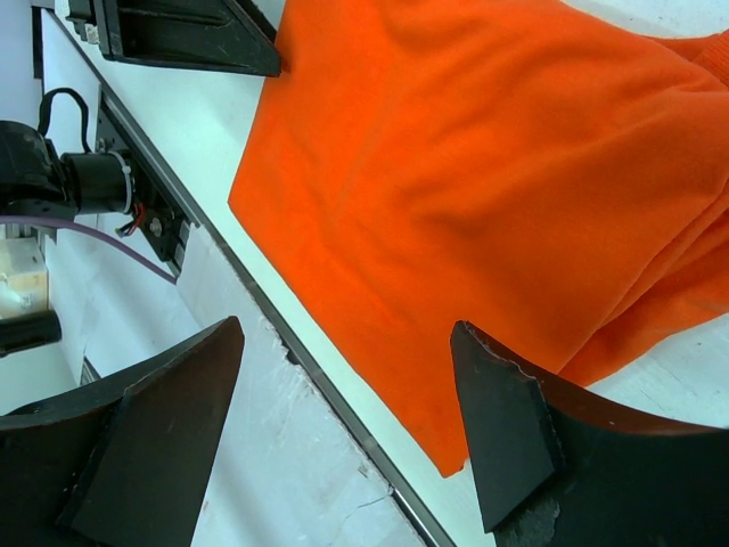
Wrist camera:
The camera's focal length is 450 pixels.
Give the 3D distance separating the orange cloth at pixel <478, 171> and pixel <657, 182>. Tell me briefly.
~6.7 cm
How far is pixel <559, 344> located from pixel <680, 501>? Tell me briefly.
Roughly 13.8 cm in a straight line.
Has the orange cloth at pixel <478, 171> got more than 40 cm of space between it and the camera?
No.
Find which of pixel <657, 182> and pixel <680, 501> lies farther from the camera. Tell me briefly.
Looks like pixel <657, 182>.
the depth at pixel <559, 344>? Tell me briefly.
About 18.1 cm from the camera.
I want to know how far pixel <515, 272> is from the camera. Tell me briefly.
Roughly 18.5 cm.
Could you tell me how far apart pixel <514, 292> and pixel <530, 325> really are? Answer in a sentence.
That's roughly 1.5 cm.
